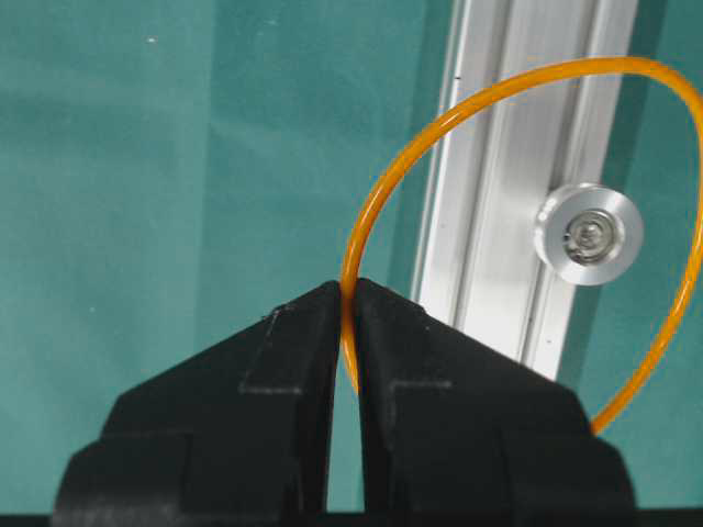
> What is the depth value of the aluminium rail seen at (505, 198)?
Around 26.7 centimeters
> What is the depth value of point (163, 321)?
Around 31.0 centimeters
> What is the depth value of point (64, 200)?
Around 29.2 centimeters
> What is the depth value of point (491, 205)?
Around 26.8 centimeters
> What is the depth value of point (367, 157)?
Around 29.0 centimeters
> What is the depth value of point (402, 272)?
Around 30.6 centimeters
